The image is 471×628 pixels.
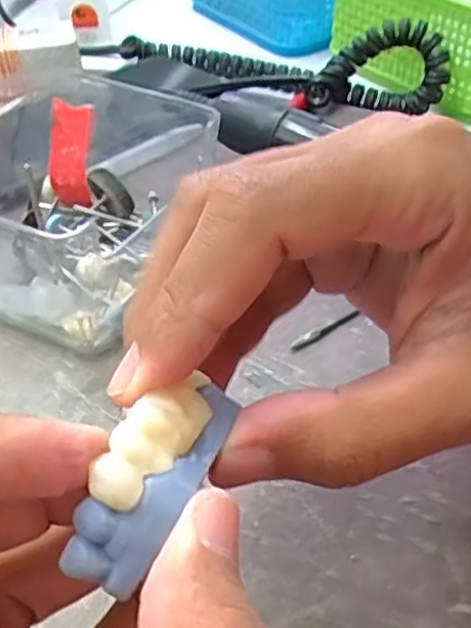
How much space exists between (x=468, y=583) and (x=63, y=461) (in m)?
0.132

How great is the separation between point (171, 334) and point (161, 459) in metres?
0.023

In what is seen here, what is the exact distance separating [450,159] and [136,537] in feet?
0.310

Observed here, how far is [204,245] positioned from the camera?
132mm

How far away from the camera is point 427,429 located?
144mm

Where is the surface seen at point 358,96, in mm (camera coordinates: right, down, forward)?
(71, -125, 400)

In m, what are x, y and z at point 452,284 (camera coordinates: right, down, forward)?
(0.047, -0.006, 0.150)

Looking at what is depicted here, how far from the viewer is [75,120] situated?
0.294 m

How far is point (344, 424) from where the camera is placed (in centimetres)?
14.0

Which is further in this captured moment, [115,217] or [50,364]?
[115,217]

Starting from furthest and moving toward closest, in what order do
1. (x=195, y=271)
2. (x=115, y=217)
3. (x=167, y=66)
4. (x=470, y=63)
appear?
(x=167, y=66) > (x=470, y=63) > (x=115, y=217) > (x=195, y=271)

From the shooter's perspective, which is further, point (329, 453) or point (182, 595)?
point (329, 453)

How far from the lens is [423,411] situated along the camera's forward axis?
14.4 centimetres

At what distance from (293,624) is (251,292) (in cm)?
10.4

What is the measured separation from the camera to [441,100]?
38.2cm

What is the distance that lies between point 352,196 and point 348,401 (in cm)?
4.1

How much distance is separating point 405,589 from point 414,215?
0.369 feet

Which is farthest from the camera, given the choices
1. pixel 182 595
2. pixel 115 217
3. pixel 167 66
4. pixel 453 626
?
pixel 167 66

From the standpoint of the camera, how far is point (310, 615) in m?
0.192

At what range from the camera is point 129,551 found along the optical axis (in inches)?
4.83

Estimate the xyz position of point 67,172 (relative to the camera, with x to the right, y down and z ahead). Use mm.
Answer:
(-71, -60, 300)

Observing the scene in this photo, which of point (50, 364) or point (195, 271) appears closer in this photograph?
point (195, 271)

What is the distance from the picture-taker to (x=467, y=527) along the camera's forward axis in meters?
0.209
